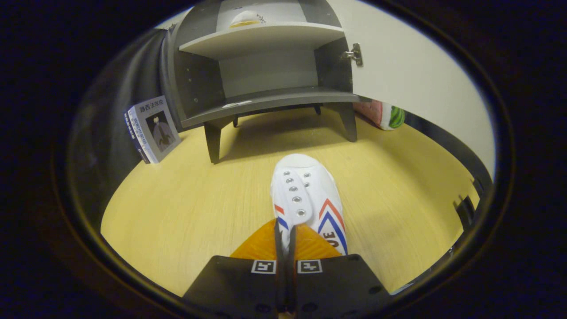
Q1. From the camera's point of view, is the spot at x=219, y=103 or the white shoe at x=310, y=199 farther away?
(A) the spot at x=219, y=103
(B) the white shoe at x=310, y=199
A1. A

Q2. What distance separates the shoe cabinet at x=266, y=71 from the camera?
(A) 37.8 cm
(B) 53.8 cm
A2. A

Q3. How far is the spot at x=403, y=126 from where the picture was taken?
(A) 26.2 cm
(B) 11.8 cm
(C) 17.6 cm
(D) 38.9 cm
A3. D

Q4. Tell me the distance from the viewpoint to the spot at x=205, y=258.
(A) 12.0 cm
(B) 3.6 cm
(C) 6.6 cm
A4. A

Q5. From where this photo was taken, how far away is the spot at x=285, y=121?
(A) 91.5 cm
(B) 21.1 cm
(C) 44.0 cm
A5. C

